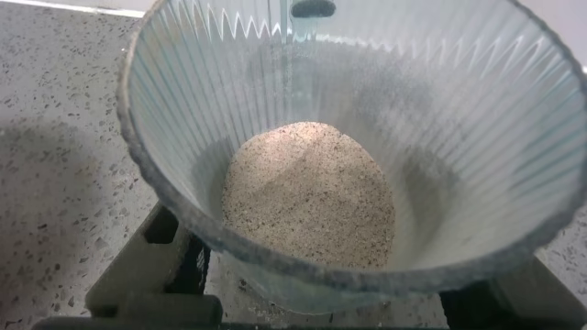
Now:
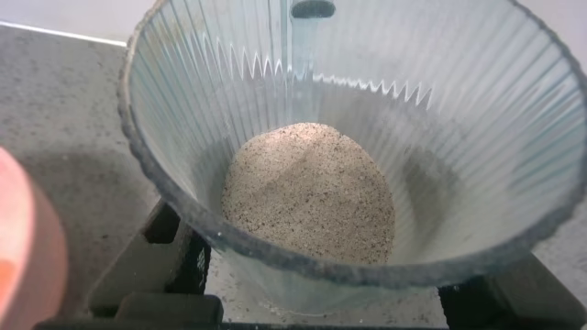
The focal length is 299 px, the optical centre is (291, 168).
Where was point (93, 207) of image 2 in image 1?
[31, 191]
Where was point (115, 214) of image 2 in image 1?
[58, 197]
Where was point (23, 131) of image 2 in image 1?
out of view
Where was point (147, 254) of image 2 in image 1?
on the gripper
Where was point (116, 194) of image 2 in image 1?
[62, 174]
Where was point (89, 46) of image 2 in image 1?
[44, 12]
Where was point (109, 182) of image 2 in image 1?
[55, 160]
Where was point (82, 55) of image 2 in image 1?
[34, 22]
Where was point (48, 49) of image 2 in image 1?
out of view
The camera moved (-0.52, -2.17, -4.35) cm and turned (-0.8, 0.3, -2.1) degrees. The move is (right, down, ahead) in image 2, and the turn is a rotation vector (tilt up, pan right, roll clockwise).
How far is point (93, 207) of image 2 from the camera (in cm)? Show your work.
In image 1: (31, 191)
Lens distortion: small
Corrected for the turn = (31, 191) rotated by (0.8, -0.3, 2.1) degrees = (28, 177)
Shift in x = 28 - 93 = -65 px
Pixels from centre = 28 - 291 = -263 px
Depth = (focal length × move right - pixels from centre × move ahead) / shift = (299 × (-0.52) - (-263) × (-4.35)) / (-65) = (-155.48 - 1144.05) / (-65) = -1299.53 / (-65) = 20.0 cm
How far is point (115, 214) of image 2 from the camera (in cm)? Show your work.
In image 1: (58, 197)
Lens distortion: small
Corrected for the turn = (58, 197) rotated by (0.8, -0.3, 2.1) degrees = (55, 184)
Shift in x = 55 - 115 = -60 px
Pixels from centre = 55 - 291 = -236 px
Depth = (focal length × move right - pixels from centre × move ahead) / shift = (299 × (-0.52) - (-236) × (-4.35)) / (-60) = (-155.48 - 1026.6) / (-60) = -1182.08 / (-60) = 19.7 cm
